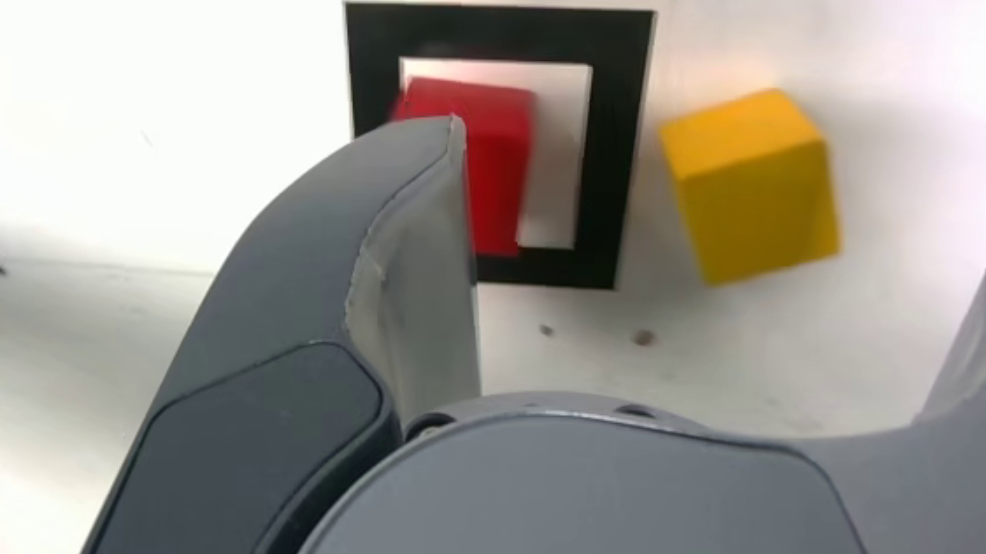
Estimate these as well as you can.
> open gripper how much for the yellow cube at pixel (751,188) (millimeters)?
About 42 mm, judging by the image.
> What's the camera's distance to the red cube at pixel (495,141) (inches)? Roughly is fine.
I'd estimate 8 in.
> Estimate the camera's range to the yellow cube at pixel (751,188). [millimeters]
Roughly 193 mm.
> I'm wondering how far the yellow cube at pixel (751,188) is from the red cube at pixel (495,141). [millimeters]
Approximately 74 mm.
